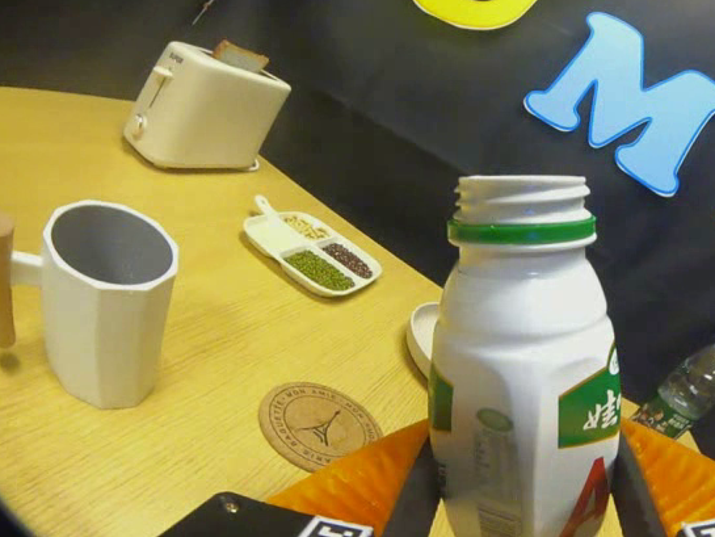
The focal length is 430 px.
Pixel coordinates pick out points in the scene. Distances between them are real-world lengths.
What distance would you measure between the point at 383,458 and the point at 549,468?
5.0 cm

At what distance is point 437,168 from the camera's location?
0.811m

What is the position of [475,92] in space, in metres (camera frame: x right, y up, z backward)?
(0.207, 0.397, -0.759)

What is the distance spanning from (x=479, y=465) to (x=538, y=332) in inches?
1.86

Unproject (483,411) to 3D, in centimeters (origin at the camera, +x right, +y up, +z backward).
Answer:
(2.9, -4.1, -9.8)

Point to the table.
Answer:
(75, 474)

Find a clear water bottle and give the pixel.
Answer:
(694, 384)

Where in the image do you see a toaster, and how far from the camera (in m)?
(204, 108), 0.551 m

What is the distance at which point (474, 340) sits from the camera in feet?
0.327

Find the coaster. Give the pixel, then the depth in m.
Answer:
[319, 426], 0.273 m

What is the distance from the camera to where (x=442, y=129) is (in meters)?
0.796

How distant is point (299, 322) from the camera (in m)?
0.403

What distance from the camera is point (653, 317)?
0.681 metres

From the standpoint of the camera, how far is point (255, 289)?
427 mm

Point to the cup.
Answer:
(102, 301)

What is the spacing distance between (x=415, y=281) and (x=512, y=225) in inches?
20.24

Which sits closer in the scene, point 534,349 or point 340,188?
point 534,349

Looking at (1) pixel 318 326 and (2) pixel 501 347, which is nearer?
(2) pixel 501 347

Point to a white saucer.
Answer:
(424, 339)

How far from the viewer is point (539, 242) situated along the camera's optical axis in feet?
0.300

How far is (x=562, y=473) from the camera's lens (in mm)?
94

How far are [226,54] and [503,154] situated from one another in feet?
1.814

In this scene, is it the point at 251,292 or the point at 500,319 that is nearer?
the point at 500,319
